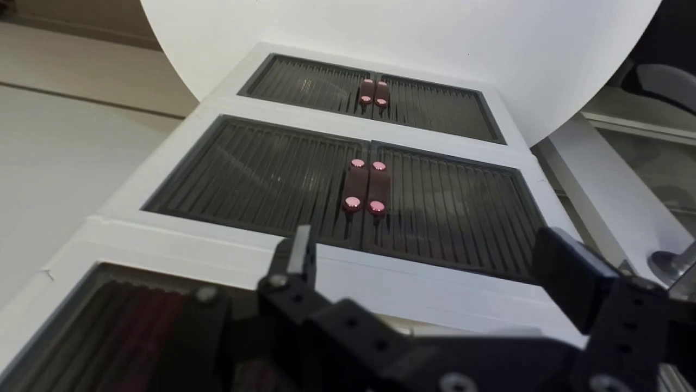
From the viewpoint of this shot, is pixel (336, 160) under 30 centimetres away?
No
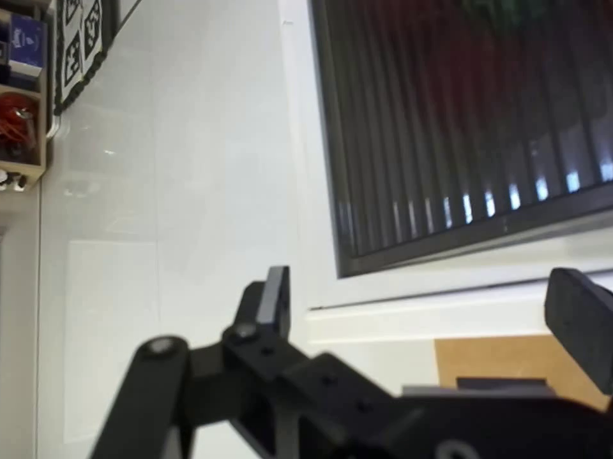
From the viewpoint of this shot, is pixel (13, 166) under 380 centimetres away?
Yes
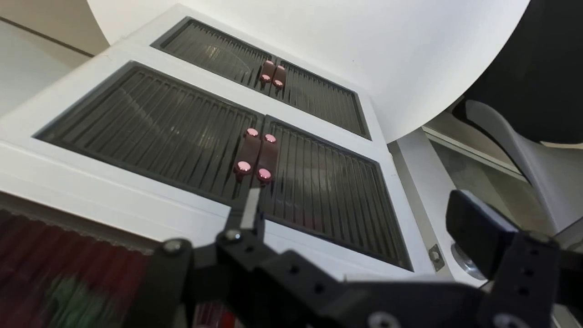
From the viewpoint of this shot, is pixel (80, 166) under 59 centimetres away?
Yes
